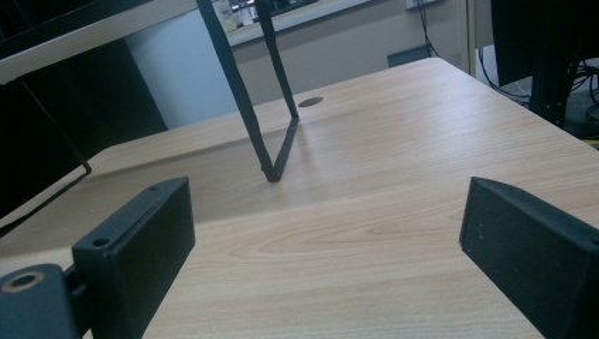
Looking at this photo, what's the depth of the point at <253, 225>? 9.5 inches
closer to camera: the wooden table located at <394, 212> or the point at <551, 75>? the wooden table located at <394, 212>
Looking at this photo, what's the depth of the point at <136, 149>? 24.1 inches
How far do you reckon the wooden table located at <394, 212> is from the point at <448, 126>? 5.4 inches
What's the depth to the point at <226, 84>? 69.5 inches
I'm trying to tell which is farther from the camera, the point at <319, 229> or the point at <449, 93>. the point at <449, 93>
